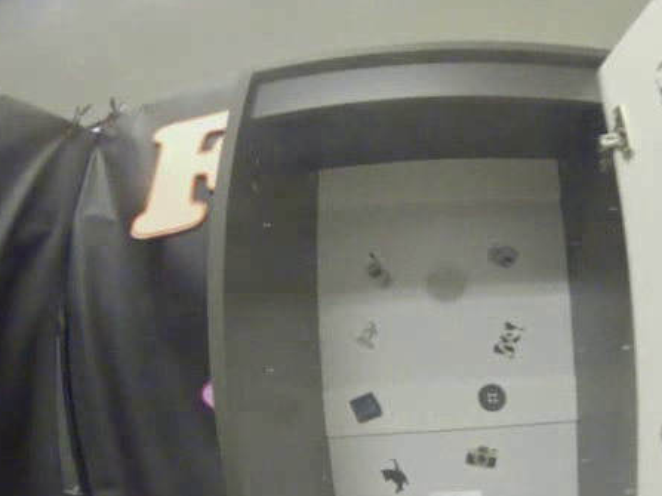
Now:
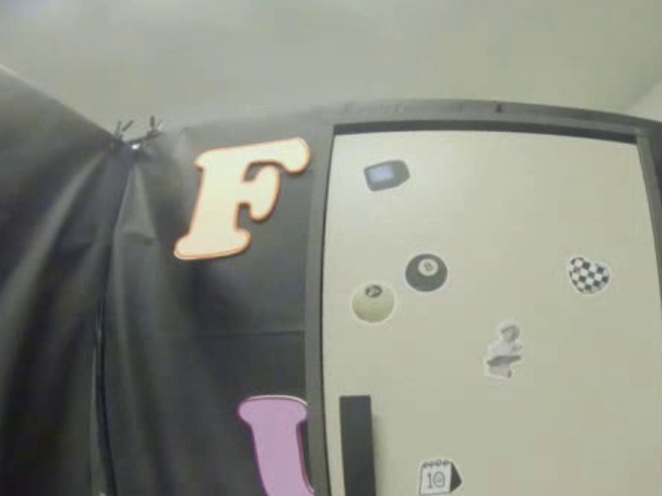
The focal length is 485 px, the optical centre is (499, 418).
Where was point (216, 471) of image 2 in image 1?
[186, 463]
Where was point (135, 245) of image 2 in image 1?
[96, 227]
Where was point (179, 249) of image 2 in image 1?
[136, 228]
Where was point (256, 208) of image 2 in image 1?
[211, 178]
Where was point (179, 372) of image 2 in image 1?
[142, 356]
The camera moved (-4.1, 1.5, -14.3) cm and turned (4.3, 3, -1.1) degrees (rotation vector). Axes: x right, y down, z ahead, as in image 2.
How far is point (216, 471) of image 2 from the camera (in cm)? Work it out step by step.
Match in image 1: (186, 463)
Lens distortion: too large to triangulate
Depth ≈ 84.3 cm
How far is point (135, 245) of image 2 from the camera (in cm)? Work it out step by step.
Match in image 1: (96, 227)
Lens distortion: too large to triangulate
Depth ≈ 77.0 cm
